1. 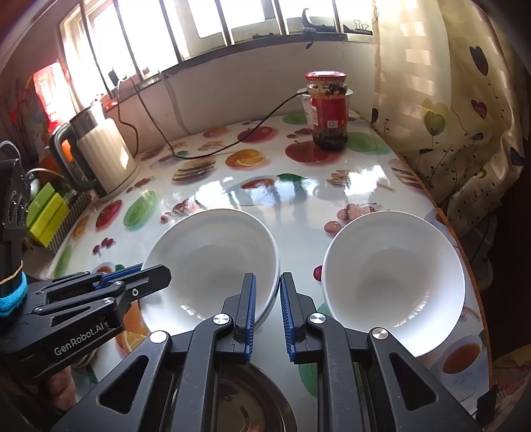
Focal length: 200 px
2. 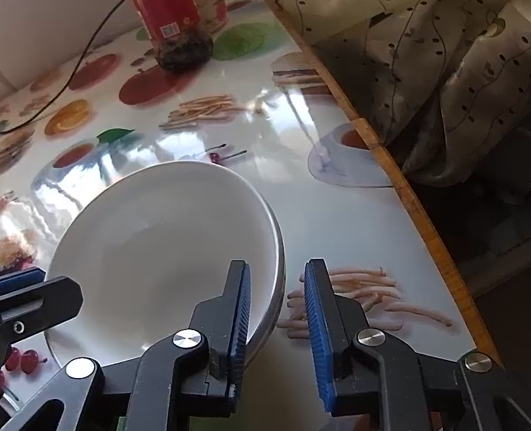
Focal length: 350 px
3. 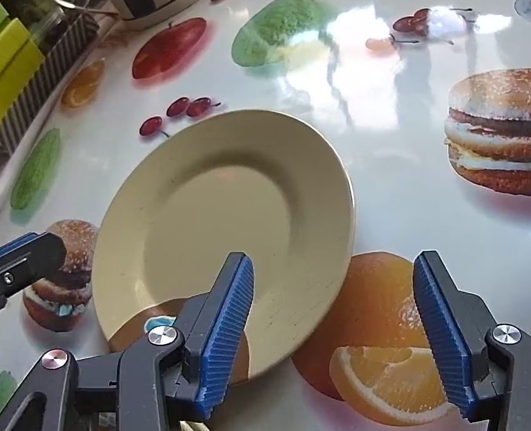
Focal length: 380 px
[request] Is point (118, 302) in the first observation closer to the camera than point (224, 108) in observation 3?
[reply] yes
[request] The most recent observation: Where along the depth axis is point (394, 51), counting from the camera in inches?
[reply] 8.2 inches
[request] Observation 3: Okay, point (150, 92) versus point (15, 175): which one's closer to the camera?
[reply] point (150, 92)
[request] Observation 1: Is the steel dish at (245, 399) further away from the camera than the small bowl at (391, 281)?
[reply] no
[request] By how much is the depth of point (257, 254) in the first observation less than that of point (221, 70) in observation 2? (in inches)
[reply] 6.7 inches
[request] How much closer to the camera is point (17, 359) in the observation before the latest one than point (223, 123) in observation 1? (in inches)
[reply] 12.9 inches
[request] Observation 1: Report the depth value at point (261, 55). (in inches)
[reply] 14.6 inches
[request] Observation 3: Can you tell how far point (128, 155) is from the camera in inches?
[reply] 10.5 inches
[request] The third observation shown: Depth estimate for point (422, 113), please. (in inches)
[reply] 7.1 inches
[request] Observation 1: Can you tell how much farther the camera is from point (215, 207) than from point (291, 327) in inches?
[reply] 8.2 inches
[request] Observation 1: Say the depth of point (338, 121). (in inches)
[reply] 11.1 inches
